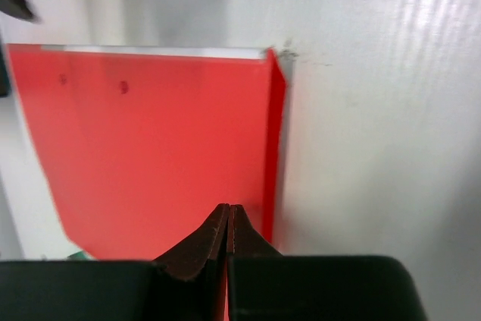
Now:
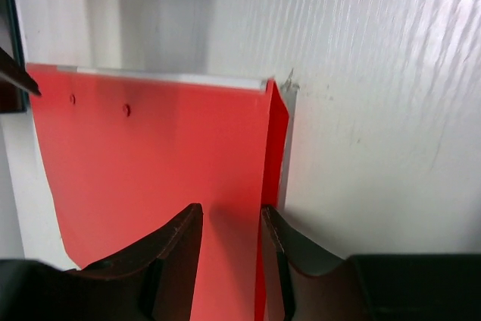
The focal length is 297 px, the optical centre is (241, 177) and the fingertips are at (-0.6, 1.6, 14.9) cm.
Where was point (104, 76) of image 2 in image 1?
[94, 54]
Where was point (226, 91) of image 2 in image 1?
[227, 62]
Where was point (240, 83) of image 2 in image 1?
[238, 53]
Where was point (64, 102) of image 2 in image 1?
[53, 83]
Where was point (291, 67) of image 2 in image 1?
[289, 35]
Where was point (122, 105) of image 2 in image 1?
[116, 84]
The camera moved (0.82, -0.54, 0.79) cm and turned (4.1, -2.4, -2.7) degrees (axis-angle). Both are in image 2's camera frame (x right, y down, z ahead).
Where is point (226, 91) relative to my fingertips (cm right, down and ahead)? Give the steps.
Match in image 1: (227, 62)
Lens distortion: small
Corrected for the turn = (227, 62) rotated by (-4.1, 2.4, 2.7) degrees = (244, 86)
Disparity in x = 244 - 226 = 18 px
Pixels from centre = 244 - 241 = 3 px
Depth = (focal length × move right - pixels from centre × move ahead) / disparity = (297 × 0.82 - 3 × 0.79) / 18 = (243.54 - 2.37) / 18 = 241.17 / 18 = 13.4 cm
Right of the camera = (x - centre x) × depth / focal length = (226 - 241) × 13.4 / 297 = -0.7 cm
Down from the camera = (y - centre y) × depth / focal length = (91 - 177) × 13.4 / 297 = -3.9 cm
Offset = (right, down, depth) - fingertips = (-0.7, -3.9, 13.4) - (-0.6, 1.6, 14.9) = (-0.1, -5.5, -1.5) cm
Between the fingers? no
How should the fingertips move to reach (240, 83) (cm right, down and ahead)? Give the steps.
Match in image 1: (238, 53)
Lens distortion: small
Corrected for the turn = (238, 53) rotated by (-4.1, 2.4, 2.7) degrees = (256, 77)
Disparity in x = 256 - 240 = 16 px
Pixels from centre = 256 - 241 = 15 px
Depth = (focal length × move right - pixels from centre × move ahead) / disparity = (297 × 0.82 - 15 × 0.79) / 16 = (243.54 - 11.85) / 16 = 231.69 / 16 = 14.5 cm
Right of the camera = (x - centre x) × depth / focal length = (240 - 241) × 14.5 / 297 = 0.0 cm
Down from the camera = (y - centre y) × depth / focal length = (83 - 177) × 14.5 / 297 = -4.6 cm
Offset = (right, down, depth) - fingertips = (0.0, -4.6, 14.5) - (-0.6, 1.6, 14.9) = (0.6, -6.2, -0.4) cm
Between the fingers? no
